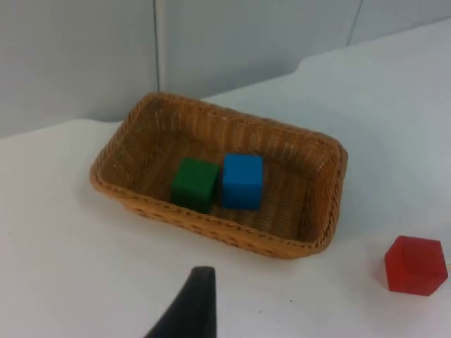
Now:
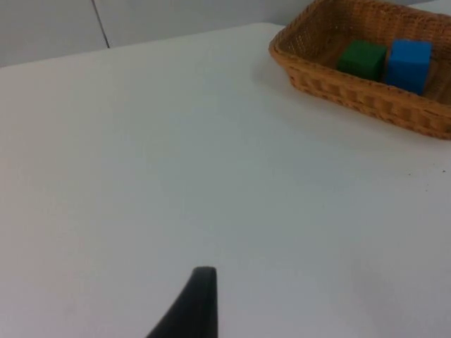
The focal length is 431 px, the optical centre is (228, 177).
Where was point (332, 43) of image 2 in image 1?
[162, 145]
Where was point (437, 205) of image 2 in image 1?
out of view
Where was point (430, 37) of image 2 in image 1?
[259, 140]
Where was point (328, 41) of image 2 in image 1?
[158, 144]
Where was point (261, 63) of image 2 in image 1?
[84, 177]
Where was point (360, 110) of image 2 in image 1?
[201, 233]
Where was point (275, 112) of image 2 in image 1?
[108, 247]
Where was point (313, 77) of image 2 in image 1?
[147, 210]
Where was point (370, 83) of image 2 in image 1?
[208, 219]
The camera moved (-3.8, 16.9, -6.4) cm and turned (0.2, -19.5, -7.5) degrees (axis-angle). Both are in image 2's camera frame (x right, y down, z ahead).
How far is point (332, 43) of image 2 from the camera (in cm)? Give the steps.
Same point in image 1: (162, 145)
Lens distortion: small
Corrected for the turn = (162, 145) rotated by (-0.2, 19.5, 7.5) degrees = (314, 148)
Shift in y = 148 − 43 = 105 px
Pixels from centre = 148 − 177 = -29 px
Depth = (focal length × move down − pixels from centre × move ahead) ÷ shift = (431 × 16.9 − (-29) × (-6.4)) ÷ 105 = (7283.9 − 185.6) ÷ 105 = 7098.3 ÷ 105 = 67.6 cm
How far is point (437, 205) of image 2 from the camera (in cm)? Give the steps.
Same point in image 1: out of view, so can't triangulate
Depth by eye ≈ 47.9 cm
